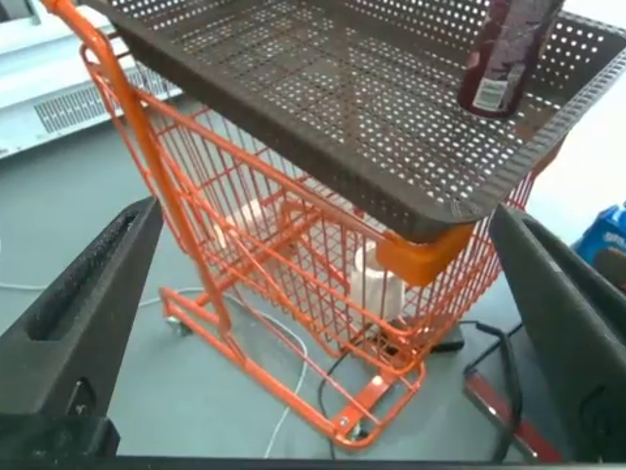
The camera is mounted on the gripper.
[request] I'd like the distance from the camera to the basket located at (436, 210). No need to be exact. Answer in a sentence.
[reply] Seen from the camera, the basket located at (436, 210) lies at a depth of 30 cm.
[request] Work out how far pixel (391, 120) is from the camera's viewpoint. No need to be exact. Answer in a sentence.
[reply] From the viewpoint of this photo, pixel (391, 120) is 49 cm away.
[request] Along the optical axis, what's the offset from pixel (215, 48) to pixel (145, 323)? No need to be exact. Answer in a sentence.
[reply] Pixel (145, 323) is more remote from the camera than pixel (215, 48) by 60 cm.
[request] What depth would a depth sensor at the camera report for pixel (309, 426)? No need to be exact. Answer in a sentence.
[reply] The estimated depth of pixel (309, 426) from the camera is 102 cm.
[request] Give me the range from the camera to pixel (507, 346). No need to be exact. Answer in a sentence.
[reply] Pixel (507, 346) is at a depth of 103 cm.
